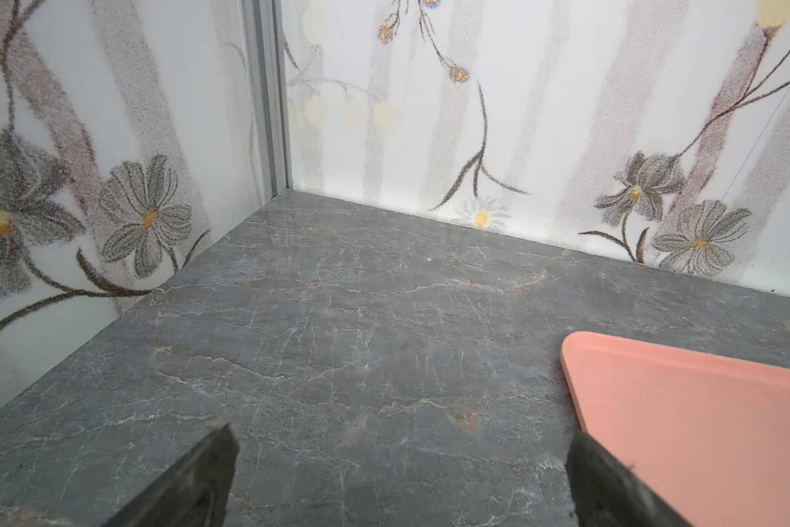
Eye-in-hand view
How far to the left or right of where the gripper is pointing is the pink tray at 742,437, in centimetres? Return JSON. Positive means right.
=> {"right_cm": 24.3}
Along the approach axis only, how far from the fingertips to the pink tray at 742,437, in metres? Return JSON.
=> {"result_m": 0.091}
